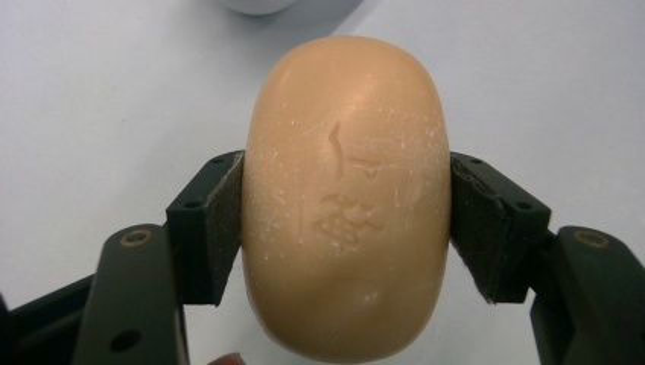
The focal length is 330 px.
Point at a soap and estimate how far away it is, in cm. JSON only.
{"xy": [346, 183], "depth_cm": 7.6}
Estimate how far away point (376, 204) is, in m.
0.08
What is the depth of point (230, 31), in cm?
20.4
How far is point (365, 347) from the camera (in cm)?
7.9
